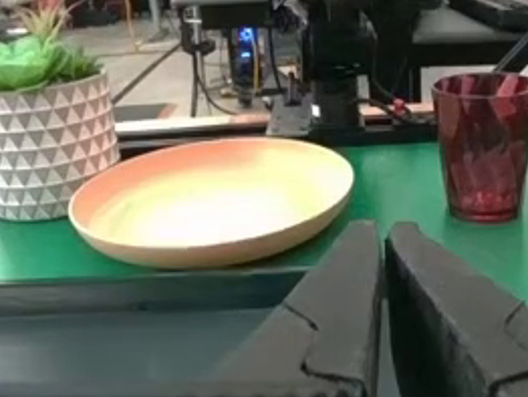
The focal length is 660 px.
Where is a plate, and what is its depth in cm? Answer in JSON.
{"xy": [212, 194], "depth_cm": 64.2}
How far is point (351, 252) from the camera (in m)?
0.092
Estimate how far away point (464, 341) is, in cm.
6.6
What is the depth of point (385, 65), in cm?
118.5
